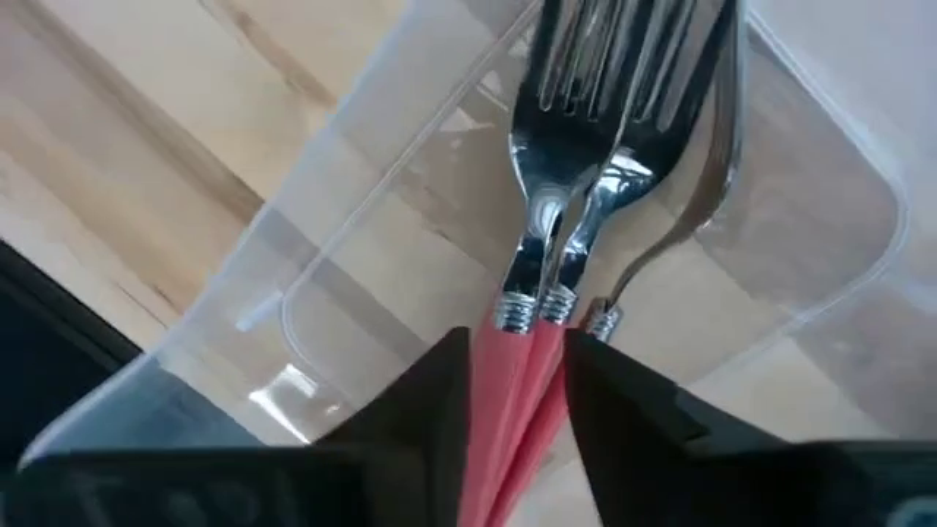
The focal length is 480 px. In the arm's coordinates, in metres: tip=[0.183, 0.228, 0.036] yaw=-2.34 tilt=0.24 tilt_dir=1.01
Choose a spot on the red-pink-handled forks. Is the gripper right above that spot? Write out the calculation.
Red-pink-handled forks: pixel (549, 220)
Spot straight below the gripper: (532, 310)
Offset right in the picture: about 0.002 m
Offset up in the picture: about 0.023 m
Picture right, in the arm's axes = (cos(yaw), sin(yaw)) = (cos(-2.34), sin(-2.34)) = (-0.696, -0.718)
Picture up, in the arm's axes = (-sin(yaw), cos(yaw)) = (0.718, -0.696)
Move = offset right * picture right + offset up * picture up = 0.002 * (-0.696, -0.718) + 0.023 * (0.718, -0.696) = (0.015, -0.017) m
Target = tip + move = (0.183, 0.228) + (0.015, -0.017) = (0.198, 0.211) m
Distance to move = sqrt(0.015^2 + (-0.017)^2) = 0.023 m
Lined up (within 0.02 m)? 0.023 >= 0.02, so no
